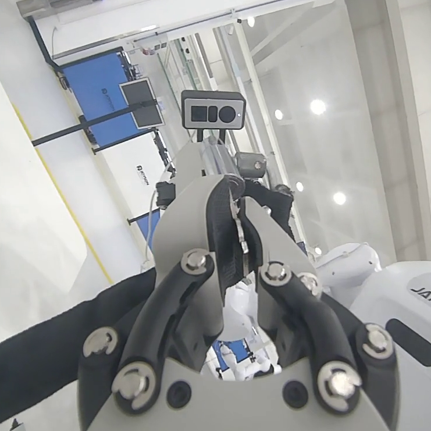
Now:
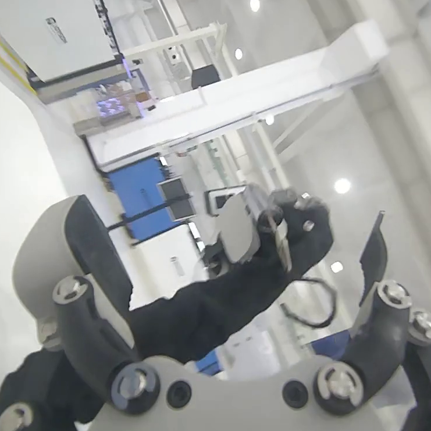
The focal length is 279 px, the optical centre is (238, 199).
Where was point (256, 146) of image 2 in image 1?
[232, 52]
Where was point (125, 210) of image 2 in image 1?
[83, 112]
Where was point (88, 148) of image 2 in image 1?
[36, 34]
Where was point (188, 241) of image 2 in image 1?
[155, 150]
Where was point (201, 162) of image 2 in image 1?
[170, 64]
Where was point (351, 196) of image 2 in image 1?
[324, 118]
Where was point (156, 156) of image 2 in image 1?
[118, 51]
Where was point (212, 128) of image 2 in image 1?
[184, 24]
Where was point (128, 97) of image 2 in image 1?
out of view
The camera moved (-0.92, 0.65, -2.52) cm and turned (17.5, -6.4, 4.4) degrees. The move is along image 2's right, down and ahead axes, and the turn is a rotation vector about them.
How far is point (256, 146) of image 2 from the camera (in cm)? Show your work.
Same point in image 1: (232, 52)
Lens distortion: small
Without the rotation = (232, 52) rotated by (-17.5, 6.4, -4.4) degrees = (255, 148)
Parallax in y = 148 - 146 = 2 px, too small to triangulate
Depth by eye ≈ 595.3 cm
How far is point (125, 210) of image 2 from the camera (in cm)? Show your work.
Same point in image 1: (83, 112)
Lens distortion: too large to triangulate
Depth by eye ≈ 442.5 cm
